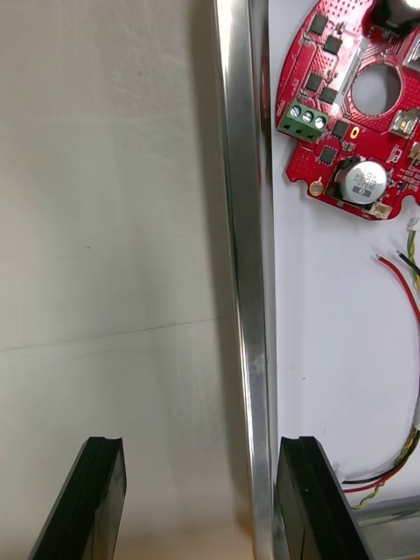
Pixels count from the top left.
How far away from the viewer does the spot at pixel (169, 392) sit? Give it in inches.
7.4
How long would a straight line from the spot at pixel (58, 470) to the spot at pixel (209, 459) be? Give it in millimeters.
88
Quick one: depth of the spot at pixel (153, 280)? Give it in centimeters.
16.3
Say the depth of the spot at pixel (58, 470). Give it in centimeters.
19.7
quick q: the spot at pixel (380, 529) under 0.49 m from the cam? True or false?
True
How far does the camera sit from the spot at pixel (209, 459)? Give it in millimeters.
210
